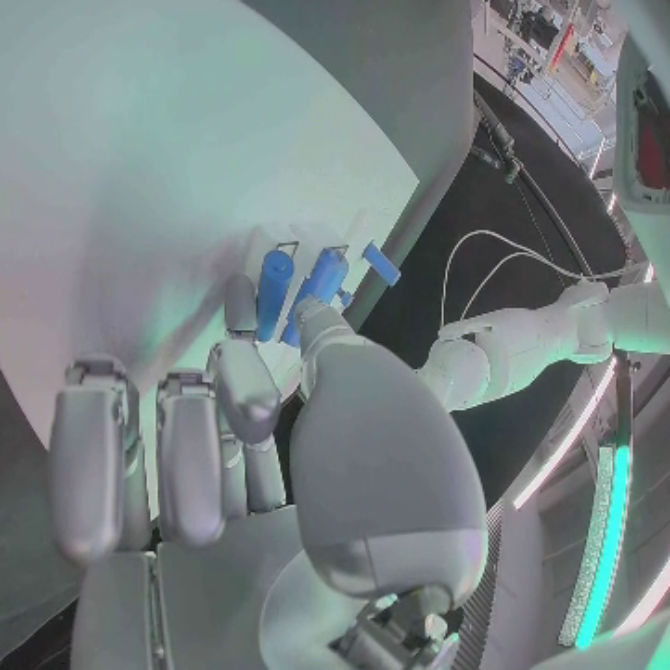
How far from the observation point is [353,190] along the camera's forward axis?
175 millimetres

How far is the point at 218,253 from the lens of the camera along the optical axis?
10.0 centimetres

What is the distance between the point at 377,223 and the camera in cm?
26.8

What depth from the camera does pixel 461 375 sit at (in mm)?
355

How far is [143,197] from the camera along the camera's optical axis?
0.06 meters

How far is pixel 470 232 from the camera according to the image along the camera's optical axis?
0.65 metres

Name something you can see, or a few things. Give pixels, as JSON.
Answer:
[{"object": "small blue peg", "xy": [279, 290]}]

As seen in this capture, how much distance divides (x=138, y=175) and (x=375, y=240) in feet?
0.88

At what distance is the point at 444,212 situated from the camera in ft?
2.23

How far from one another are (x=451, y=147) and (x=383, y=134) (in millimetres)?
298

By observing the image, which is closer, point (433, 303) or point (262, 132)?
point (262, 132)

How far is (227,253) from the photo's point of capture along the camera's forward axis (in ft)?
0.34

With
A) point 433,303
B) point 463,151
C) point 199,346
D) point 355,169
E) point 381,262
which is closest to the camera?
point 199,346

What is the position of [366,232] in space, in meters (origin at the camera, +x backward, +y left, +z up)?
(-0.252, -0.034, 0.083)

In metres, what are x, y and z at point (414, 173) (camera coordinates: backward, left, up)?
(-0.277, -0.099, 0.154)

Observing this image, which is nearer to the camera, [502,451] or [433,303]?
[433,303]

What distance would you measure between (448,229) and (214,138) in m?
0.74

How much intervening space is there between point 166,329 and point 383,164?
0.18 metres
